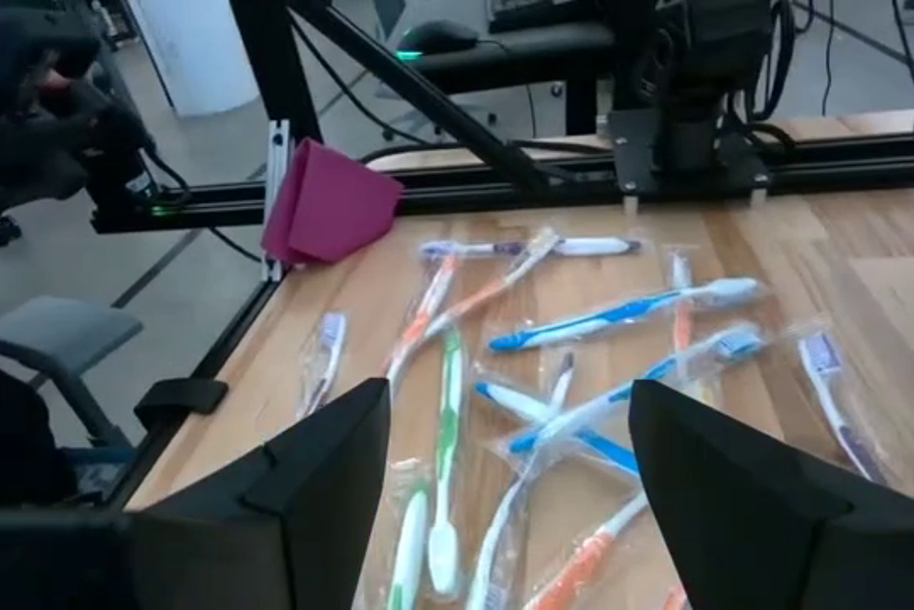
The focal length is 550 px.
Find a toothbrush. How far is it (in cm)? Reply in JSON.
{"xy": [732, 290], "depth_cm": 36.9}
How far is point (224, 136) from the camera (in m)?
3.301
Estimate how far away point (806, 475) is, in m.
0.067
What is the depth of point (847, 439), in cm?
27.6
